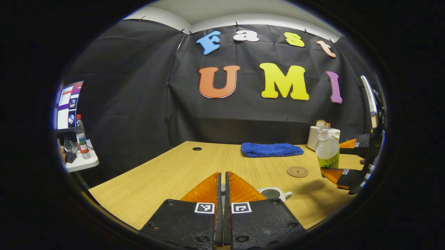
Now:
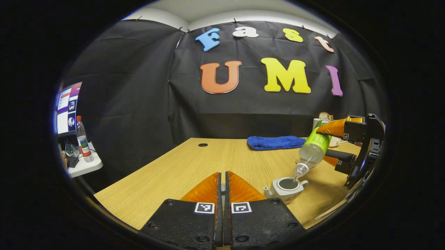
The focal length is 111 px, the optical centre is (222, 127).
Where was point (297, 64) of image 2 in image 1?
[297, 70]
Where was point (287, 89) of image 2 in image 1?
[284, 95]
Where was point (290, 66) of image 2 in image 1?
[289, 72]
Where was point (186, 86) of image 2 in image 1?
[185, 90]
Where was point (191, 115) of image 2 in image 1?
[188, 118]
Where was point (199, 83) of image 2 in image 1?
[197, 87]
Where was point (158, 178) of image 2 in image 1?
[149, 179]
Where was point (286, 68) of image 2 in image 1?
[285, 74]
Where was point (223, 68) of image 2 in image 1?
[221, 72]
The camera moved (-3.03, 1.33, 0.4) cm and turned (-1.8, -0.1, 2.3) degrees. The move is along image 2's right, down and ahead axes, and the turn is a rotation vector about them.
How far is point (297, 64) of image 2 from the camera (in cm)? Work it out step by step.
Same point in image 1: (297, 70)
Lens distortion: too large to triangulate
Estimated depth ~ 53.4 cm
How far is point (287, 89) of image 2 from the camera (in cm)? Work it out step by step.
Same point in image 1: (284, 95)
Lens distortion: too large to triangulate
Estimated depth ~ 60.0 cm
